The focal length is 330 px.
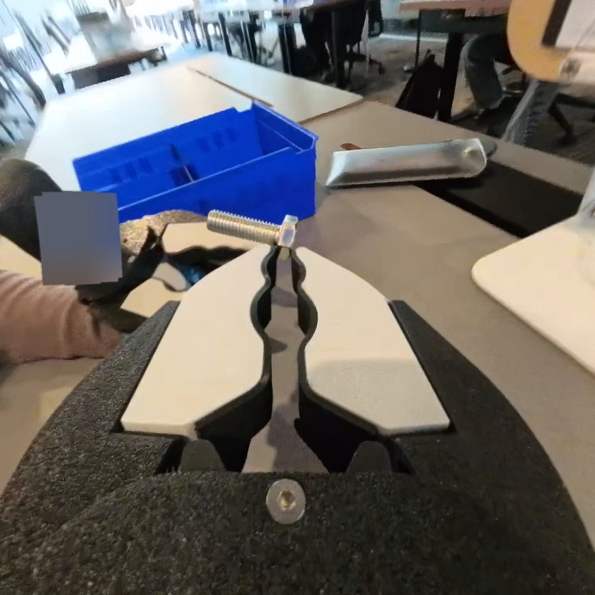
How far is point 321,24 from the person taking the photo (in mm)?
2833

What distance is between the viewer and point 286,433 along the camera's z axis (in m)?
0.246

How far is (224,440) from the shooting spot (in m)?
0.070

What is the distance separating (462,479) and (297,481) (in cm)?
2.8

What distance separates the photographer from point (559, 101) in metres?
2.004

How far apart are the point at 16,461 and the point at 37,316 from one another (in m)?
0.120

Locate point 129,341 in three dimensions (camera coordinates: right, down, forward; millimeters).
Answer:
(-42, 11, 82)

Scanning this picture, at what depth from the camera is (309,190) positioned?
395 millimetres

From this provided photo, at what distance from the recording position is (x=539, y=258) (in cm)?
31.7

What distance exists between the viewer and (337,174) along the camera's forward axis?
473 mm

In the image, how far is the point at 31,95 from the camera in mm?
4149

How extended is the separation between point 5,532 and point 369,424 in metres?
0.060

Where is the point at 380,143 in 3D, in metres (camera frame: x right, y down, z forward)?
(0.141, -0.264, 0.548)

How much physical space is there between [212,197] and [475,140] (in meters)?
0.381

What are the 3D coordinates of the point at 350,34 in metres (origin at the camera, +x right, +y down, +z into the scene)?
(0.480, -2.414, 2.867)

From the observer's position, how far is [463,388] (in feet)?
0.237

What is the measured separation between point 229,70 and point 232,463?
1.341 metres
